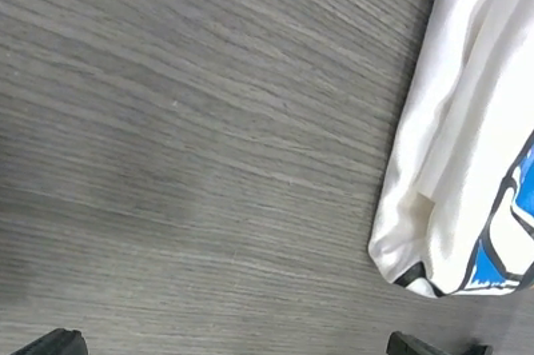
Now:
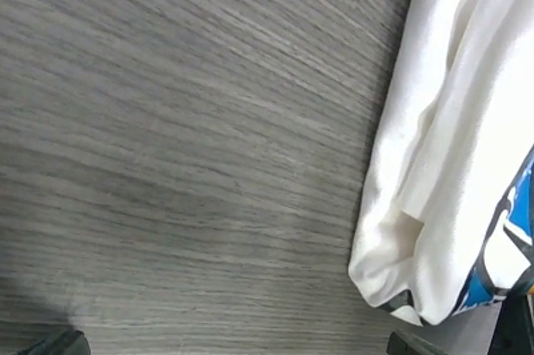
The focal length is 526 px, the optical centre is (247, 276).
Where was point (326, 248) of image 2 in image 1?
[351, 224]
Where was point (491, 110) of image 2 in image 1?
[500, 99]
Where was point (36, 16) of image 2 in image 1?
out of view
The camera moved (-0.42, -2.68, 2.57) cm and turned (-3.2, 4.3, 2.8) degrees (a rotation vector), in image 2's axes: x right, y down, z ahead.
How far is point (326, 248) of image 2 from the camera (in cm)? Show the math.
Match in image 1: (351, 224)
Lens distortion: small
Without the rotation = (351, 224) rotated by (3.2, -4.3, -2.8) degrees = (308, 191)
Shift in y = 191 − 248 = -57 px
Pixels from centre = 191 − 276 = -85 px
Depth = (focal length × move down − pixels from centre × move ahead) ÷ shift = (526 × (-2.68) − (-85) × 2.57) ÷ (-57) = (-1409.68 − (-218.45)) ÷ (-57) = -1191.23 ÷ (-57) = 20.9 cm
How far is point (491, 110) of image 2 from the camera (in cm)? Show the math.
Match in image 1: (500, 99)
Lens distortion: small
Without the rotation = (500, 99) rotated by (3.2, -4.3, -2.8) degrees = (448, 61)
Shift in y = 61 − 110 = -49 px
Pixels from centre = 61 − 276 = -215 px
Depth = (focal length × move down − pixels from centre × move ahead) ÷ shift = (526 × (-2.68) − (-215) × 2.57) ÷ (-49) = (-1409.68 − (-552.55)) ÷ (-49) = -857.13 ÷ (-49) = 17.5 cm
